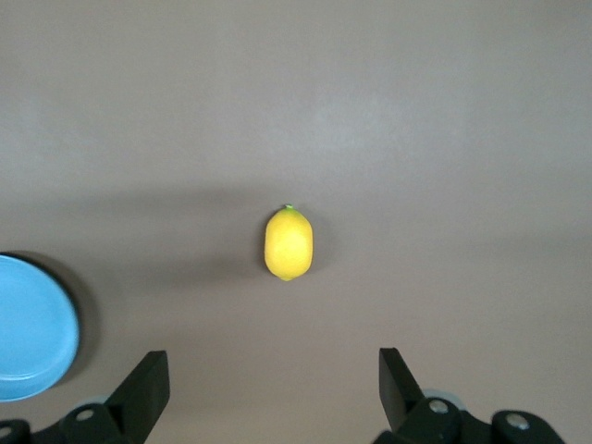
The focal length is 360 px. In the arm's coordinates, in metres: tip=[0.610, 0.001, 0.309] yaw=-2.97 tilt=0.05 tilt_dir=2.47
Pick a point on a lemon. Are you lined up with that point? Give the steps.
Lemon: pixel (289, 231)
Going straight down, the gripper lands at: (279, 243)
Offset right in the image ~ 0.011 m
Offset up in the image ~ 0.012 m
Image right, in the arm's axes = (cos(yaw), sin(yaw)) = (cos(-2.97), sin(-2.97)) = (-0.985, -0.171)
Image up, in the arm's axes = (-sin(yaw), cos(yaw)) = (0.171, -0.985)
Move = offset right * image right + offset up * image up = 0.011 * (-0.985, -0.171) + 0.012 * (0.171, -0.985) = (-0.009, -0.014) m
Goal = tip + move = (0.610, 0.001) + (-0.009, -0.014) = (0.601, -0.013) m
Length of the move = sqrt((-0.009)**2 + (-0.014)**2) = 0.017 m
Lined up (within 0.02 m)? 0.017 < 0.02, so yes
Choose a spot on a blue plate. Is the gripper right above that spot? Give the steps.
Blue plate: pixel (38, 314)
Going straight down, the gripper lands at: (279, 243)
Offset right in the image ~ -0.316 m
Offset up in the image ~ -0.101 m
Image right, in the arm's axes = (cos(yaw), sin(yaw)) = (cos(-2.97), sin(-2.97)) = (-0.985, -0.171)
Image up, in the arm's axes = (-sin(yaw), cos(yaw)) = (0.171, -0.985)
Move = offset right * image right + offset up * image up = -0.316 * (-0.985, -0.171) + (-0.101) * (0.171, -0.985) = (0.294, 0.154) m
Goal = tip + move = (0.610, 0.001) + (0.294, 0.154) = (0.904, 0.155) m
Length of the move = sqrt(0.294**2 + 0.154**2) = 0.332 m
Lined up (within 0.02 m)? 0.332 >= 0.02, so no
